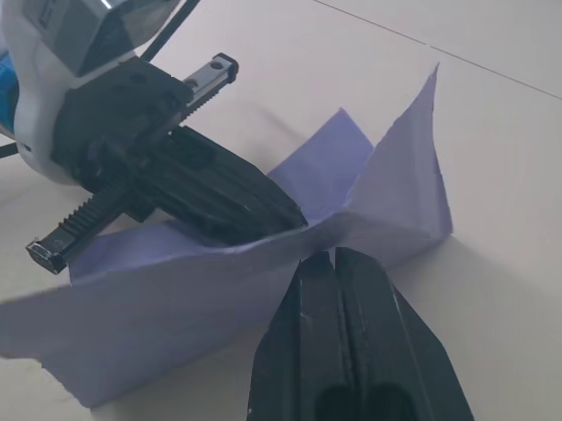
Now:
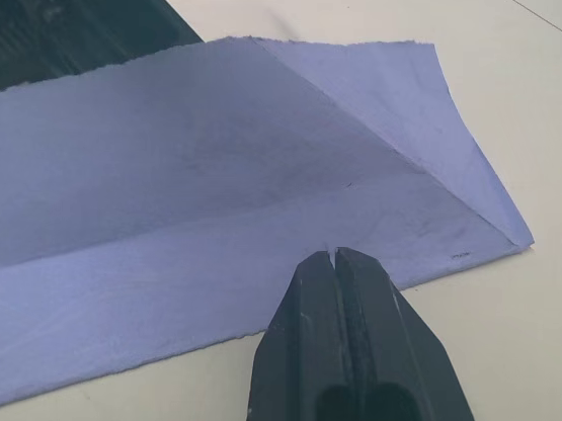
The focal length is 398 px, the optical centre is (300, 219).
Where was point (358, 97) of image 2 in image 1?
[344, 162]
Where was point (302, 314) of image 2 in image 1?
on the gripper
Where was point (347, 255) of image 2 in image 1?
on the gripper
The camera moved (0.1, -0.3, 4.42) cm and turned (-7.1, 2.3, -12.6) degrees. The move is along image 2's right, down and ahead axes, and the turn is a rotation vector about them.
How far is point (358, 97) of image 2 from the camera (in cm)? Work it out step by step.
Match in image 1: (344, 162)
Lens distortion: small
Corrected for the turn = (344, 162) rotated by (7.1, -2.3, 12.6) degrees = (346, 121)
Shift in y = 121 - 97 = 24 px
Pixels from centre = 121 - 219 = -98 px
Depth = (focal length · move down - pixels from centre · move ahead) / shift = (398 · (-0.3) - (-98) · 4.42) / 24 = (-119.4 - (-433.16)) / 24 = 313.76 / 24 = 13.1 cm
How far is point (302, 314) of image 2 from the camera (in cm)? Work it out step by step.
Match in image 1: it moves with the camera, so can't triangulate
Depth ≈ 6.7 cm
